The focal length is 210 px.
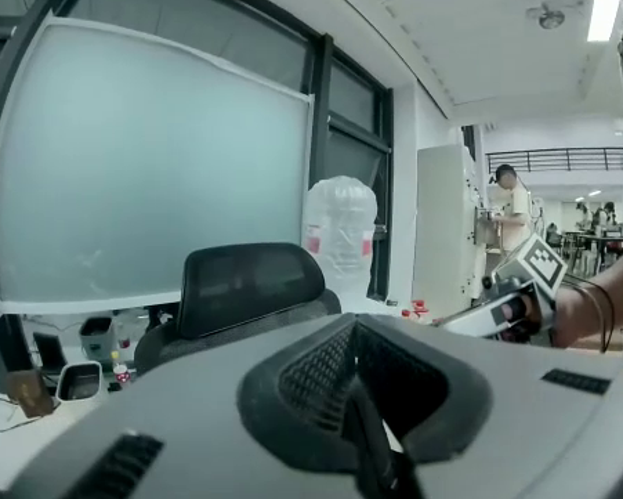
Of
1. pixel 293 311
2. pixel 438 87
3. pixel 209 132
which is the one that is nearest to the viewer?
pixel 293 311

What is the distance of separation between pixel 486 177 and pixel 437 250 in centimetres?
657.3

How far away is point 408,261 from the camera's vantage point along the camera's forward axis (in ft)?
5.719

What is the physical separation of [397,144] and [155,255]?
6.594ft

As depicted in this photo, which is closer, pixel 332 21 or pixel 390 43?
pixel 332 21

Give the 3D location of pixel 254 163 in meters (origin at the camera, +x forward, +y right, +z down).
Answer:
(1.100, -0.327, -0.466)

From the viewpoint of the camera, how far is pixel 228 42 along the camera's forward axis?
2.860 feet

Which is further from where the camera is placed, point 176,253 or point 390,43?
point 390,43

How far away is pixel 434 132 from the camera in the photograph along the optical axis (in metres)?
1.846

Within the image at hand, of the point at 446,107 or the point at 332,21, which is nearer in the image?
the point at 332,21

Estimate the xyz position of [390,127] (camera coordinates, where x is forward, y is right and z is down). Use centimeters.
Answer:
(172.9, 75.5, -119.4)

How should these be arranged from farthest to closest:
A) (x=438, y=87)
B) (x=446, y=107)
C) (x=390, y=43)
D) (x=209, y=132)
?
1. (x=446, y=107)
2. (x=438, y=87)
3. (x=390, y=43)
4. (x=209, y=132)

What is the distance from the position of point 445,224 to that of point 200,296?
1675 millimetres

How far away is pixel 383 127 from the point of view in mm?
1779

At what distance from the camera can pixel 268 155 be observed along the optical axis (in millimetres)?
1139

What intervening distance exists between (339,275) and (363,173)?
1338 millimetres

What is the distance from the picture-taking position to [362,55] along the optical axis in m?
1.251

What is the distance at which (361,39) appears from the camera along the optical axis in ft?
3.493

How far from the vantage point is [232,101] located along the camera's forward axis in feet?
3.077

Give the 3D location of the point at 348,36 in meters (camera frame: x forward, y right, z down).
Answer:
(1.057, 0.213, -1.575)

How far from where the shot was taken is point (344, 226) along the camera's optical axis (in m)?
0.664

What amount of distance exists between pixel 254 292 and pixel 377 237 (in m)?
1.567

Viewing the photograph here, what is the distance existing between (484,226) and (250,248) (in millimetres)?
2514
